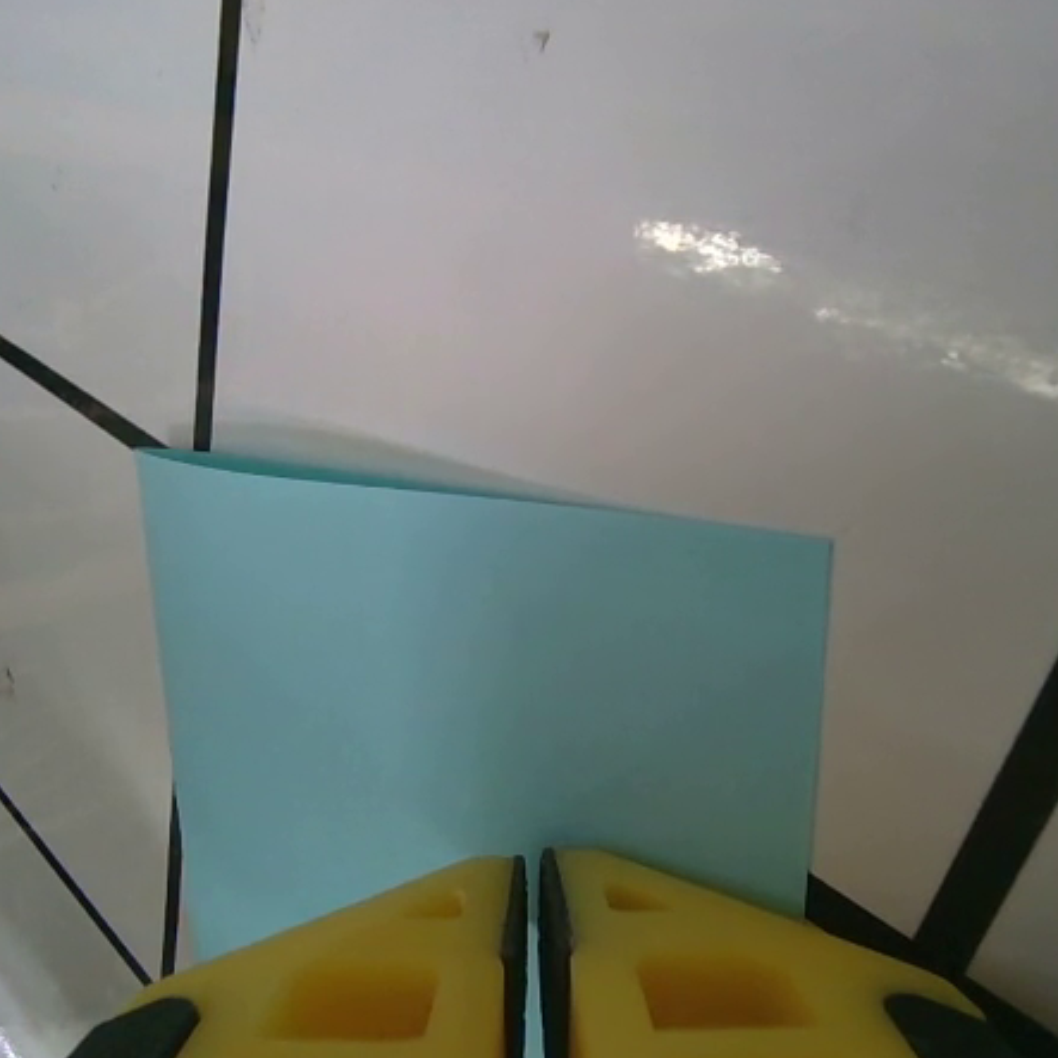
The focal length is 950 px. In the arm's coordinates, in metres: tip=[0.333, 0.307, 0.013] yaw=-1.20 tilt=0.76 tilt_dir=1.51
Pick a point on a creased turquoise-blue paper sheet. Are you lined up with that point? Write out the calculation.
Creased turquoise-blue paper sheet: at (431, 677)
Going straight down, the gripper lands at: (555, 891)
Offset right in the picture ≈ -0.016 m
Offset up in the picture ≈ 0.020 m
Picture right, in the arm's axes = (cos(yaw), sin(yaw)) = (cos(-1.20), sin(-1.20)) = (0.362, -0.932)
Picture up, in the arm's axes = (-sin(yaw), cos(yaw)) = (0.932, 0.362)
Move = offset right × picture right + offset up × picture up = -0.016 × (0.362, -0.932) + 0.020 × (0.932, 0.362) = (0.013, 0.022) m
Target = tip + move = (0.333, 0.307) + (0.013, 0.022) = (0.346, 0.329) m
Distance to move = √(0.013² + 0.022²) = 0.026 m
Lined up (within 0.02 m)? 0.026 ≥ 0.02, so no
